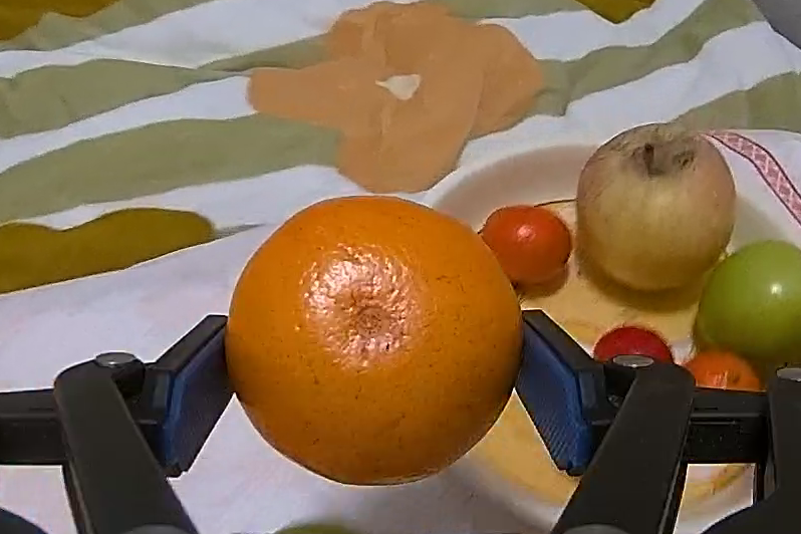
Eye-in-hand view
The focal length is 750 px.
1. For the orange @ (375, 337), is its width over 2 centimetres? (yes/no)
Yes.
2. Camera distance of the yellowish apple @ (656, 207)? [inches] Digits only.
11.1
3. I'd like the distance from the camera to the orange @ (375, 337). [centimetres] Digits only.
12.5
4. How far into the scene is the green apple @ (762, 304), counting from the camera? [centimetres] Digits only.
26.2
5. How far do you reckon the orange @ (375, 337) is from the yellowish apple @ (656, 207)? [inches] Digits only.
7.6
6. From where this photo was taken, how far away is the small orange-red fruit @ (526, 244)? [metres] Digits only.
0.307
